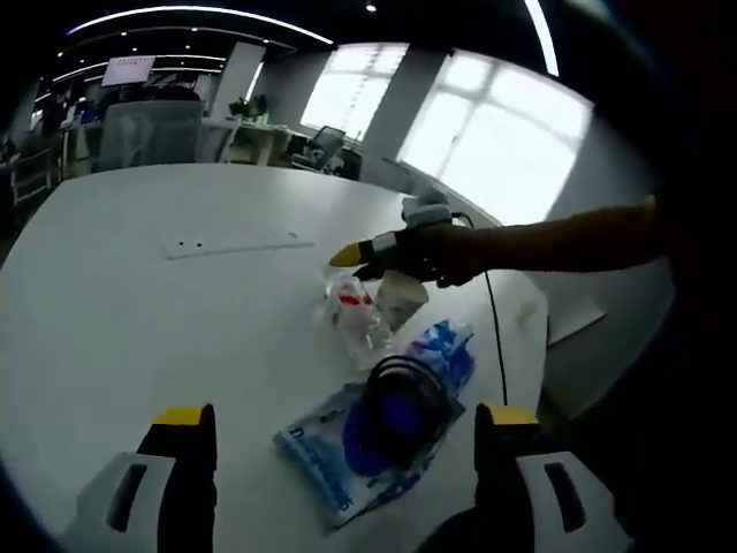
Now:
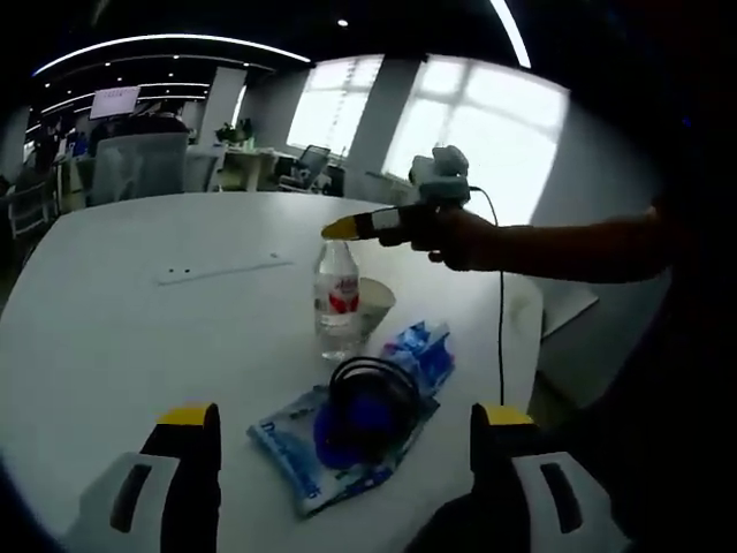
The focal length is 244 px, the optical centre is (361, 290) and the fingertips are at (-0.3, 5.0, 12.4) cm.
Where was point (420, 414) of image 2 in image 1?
[448, 417]
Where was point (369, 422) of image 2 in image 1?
[399, 425]
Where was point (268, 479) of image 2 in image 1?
[299, 490]
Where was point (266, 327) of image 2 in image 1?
[285, 314]
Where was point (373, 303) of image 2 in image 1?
[404, 296]
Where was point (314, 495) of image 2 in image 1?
[347, 506]
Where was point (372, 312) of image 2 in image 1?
[402, 306]
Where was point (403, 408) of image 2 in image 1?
[433, 412]
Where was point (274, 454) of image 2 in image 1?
[305, 463]
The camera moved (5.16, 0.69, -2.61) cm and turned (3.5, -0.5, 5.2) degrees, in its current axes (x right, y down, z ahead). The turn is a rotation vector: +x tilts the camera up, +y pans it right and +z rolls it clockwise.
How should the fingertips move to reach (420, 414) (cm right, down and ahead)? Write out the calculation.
Match in image 1: (448, 417)
Lens distortion: too large to triangulate
Depth ~ 28.5 cm
Right of the camera ~ 7.9 cm
Down from the camera ~ 16.2 cm
From the fingertips = (right, down, depth) - fingertips = (7.9, 16.2, 28.5) - (-0.3, 5.0, 12.4) = (8.2, 11.2, 16.1) cm
Between the fingers? no
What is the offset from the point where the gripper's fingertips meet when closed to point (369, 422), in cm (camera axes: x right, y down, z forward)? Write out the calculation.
Match in image 1: (399, 425)
Lens distortion: too large to triangulate
Depth ~ 26.2 cm
Right of the camera ~ 1.0 cm
Down from the camera ~ 15.7 cm
From the fingertips = (right, down, depth) - fingertips = (1.0, 15.7, 26.2) - (-0.3, 5.0, 12.4) = (1.3, 10.7, 13.8) cm
Between the fingers? no
